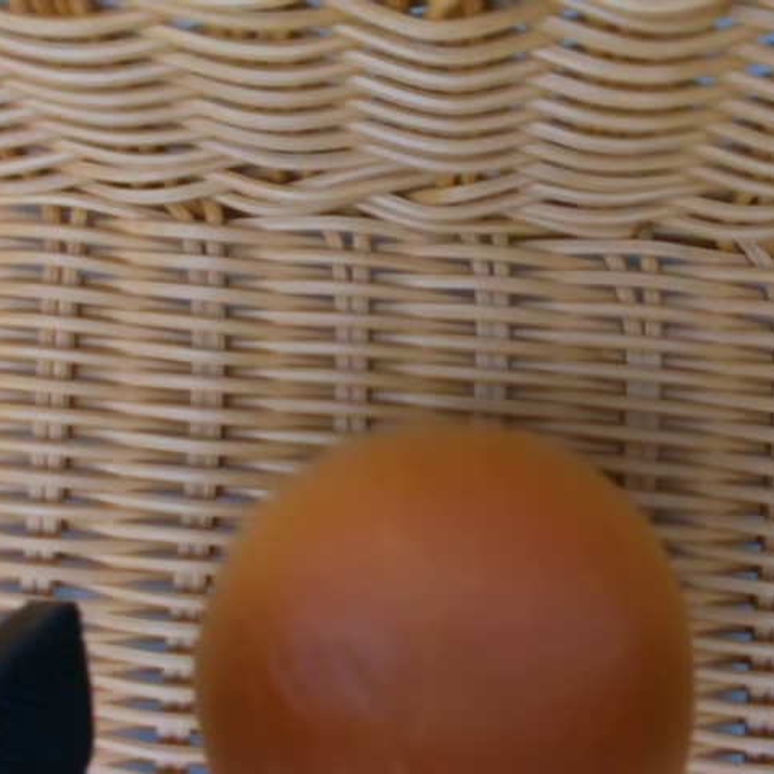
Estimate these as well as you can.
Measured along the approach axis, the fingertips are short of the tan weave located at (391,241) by 6.1 centimeters.
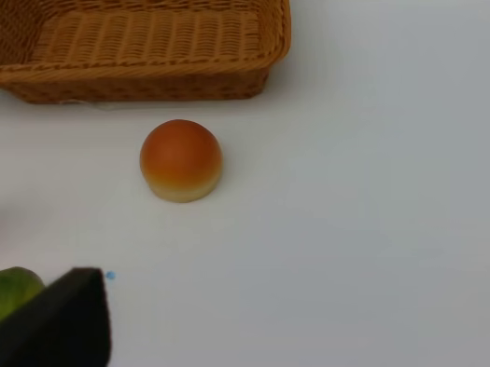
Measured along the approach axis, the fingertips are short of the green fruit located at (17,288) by 20.1 centimeters.
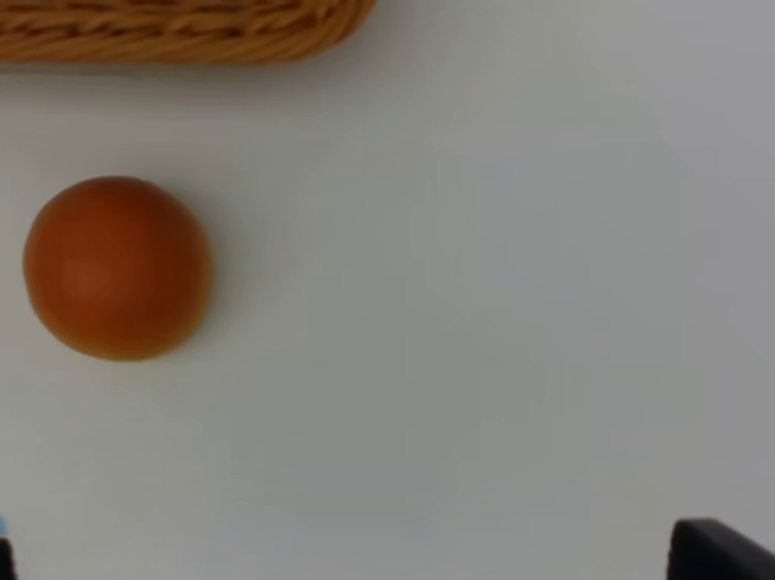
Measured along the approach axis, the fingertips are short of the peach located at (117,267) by 18.3 centimeters.
